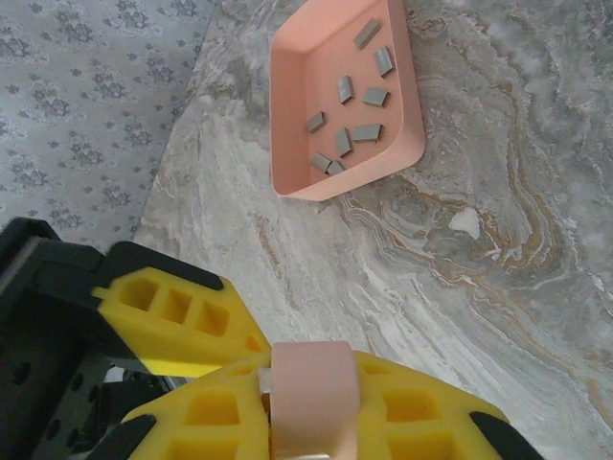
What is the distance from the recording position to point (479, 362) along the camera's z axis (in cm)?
22.1

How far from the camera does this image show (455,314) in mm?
236

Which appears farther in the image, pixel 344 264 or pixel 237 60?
pixel 237 60

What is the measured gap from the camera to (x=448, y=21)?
28.0 centimetres

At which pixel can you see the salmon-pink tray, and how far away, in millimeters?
(285, 124), 352 millimeters

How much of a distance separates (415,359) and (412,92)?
187mm

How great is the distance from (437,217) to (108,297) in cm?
21.1

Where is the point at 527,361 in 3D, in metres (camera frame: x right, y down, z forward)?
(0.121, 0.072, 0.204)

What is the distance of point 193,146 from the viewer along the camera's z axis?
1.797ft

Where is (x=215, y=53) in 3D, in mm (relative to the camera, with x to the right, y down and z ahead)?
(-138, -266, 557)

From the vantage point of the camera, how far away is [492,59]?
0.250m

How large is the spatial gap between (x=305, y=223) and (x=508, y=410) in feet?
0.696

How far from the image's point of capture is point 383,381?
74mm

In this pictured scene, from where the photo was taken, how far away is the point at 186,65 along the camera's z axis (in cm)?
65.5

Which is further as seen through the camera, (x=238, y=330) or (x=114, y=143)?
(x=114, y=143)

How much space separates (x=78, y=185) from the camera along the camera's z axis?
62.0cm

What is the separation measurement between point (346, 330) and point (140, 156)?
0.537 metres

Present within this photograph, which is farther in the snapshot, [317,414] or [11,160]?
[11,160]
